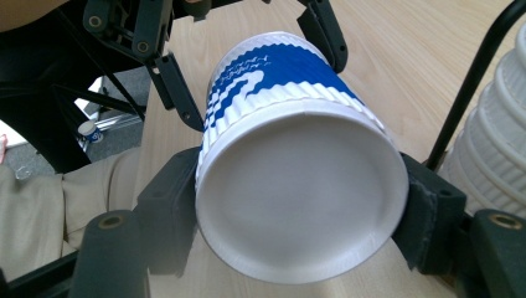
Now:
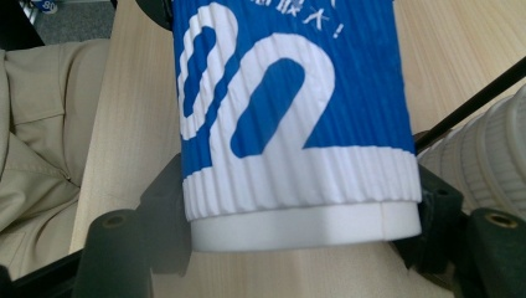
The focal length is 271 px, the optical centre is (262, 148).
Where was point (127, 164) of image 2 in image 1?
hidden
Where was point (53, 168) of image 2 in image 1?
hidden
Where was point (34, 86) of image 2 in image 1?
[83, 196]
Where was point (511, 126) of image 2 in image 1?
[486, 122]
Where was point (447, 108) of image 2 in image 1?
hidden
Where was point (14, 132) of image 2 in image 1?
[67, 240]
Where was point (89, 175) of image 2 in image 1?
hidden
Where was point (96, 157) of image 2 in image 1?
hidden
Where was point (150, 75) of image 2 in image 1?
hidden
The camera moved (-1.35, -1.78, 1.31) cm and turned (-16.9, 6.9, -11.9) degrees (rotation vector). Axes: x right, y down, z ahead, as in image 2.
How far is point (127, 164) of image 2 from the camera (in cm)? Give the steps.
Same point in image 1: hidden, so can't triangulate
Depth ≈ 18.5 cm
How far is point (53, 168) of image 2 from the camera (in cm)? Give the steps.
Same point in image 1: hidden, so can't triangulate
Depth ≈ 28.2 cm
